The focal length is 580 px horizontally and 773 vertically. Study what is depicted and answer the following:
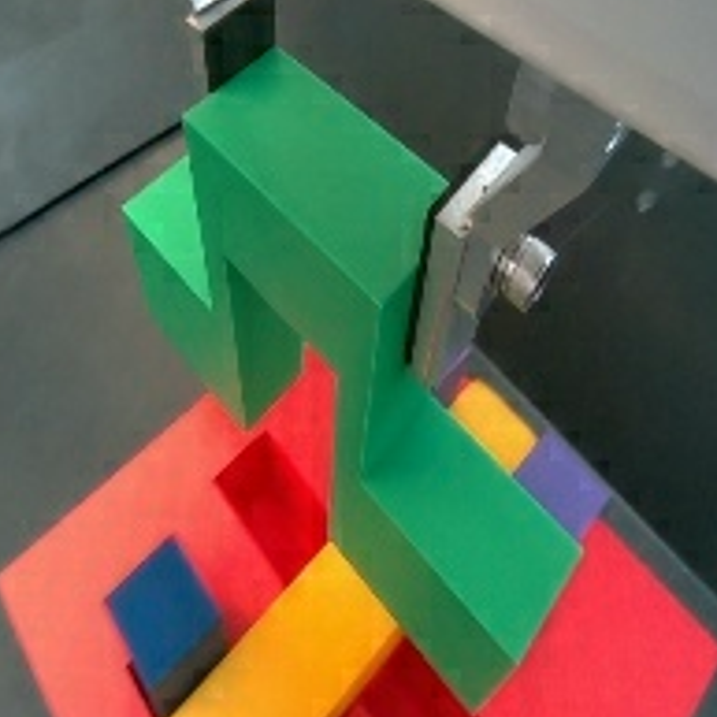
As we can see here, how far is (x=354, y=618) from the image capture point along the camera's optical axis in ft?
0.735

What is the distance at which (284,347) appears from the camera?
0.198 metres

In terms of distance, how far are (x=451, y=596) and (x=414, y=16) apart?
0.292 m

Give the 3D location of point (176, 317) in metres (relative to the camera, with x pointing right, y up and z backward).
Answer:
(-0.065, 0.011, -0.201)

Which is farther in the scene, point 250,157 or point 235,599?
point 235,599

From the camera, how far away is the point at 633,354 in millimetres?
328

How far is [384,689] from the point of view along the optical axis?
0.898ft

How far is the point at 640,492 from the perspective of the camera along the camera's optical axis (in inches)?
13.74

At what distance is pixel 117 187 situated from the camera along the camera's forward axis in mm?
435

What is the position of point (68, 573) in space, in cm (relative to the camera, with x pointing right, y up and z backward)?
(-12.9, -7.2, -24.5)

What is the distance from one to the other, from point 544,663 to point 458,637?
0.123 m

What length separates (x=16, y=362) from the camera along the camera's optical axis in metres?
0.353

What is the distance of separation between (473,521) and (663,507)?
239 mm

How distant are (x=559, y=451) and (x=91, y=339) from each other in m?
0.289

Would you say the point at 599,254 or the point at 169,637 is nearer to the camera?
the point at 169,637

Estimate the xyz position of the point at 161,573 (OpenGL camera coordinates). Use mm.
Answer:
(-69, -57, -196)

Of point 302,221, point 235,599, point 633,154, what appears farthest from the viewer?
point 633,154

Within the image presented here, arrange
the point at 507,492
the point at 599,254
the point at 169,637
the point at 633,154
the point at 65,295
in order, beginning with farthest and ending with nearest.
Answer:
the point at 65,295
the point at 599,254
the point at 633,154
the point at 169,637
the point at 507,492

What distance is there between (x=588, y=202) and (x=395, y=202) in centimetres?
22.8

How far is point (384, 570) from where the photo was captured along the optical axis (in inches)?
6.56

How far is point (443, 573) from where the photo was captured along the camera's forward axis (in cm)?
14.5

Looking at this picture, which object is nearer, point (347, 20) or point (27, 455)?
point (27, 455)

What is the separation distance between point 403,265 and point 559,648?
19.3 centimetres
